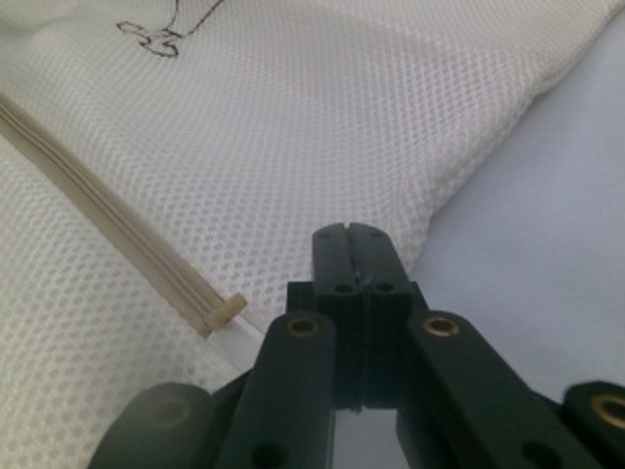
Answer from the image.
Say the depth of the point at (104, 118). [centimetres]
I'd estimate 19.7 centimeters.
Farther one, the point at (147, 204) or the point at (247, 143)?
That's the point at (247, 143).
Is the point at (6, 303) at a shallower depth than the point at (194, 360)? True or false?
False
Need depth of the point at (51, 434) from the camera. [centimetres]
About 9.6 centimeters.
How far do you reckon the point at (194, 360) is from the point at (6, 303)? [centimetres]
Straight line: 6.6 centimeters.
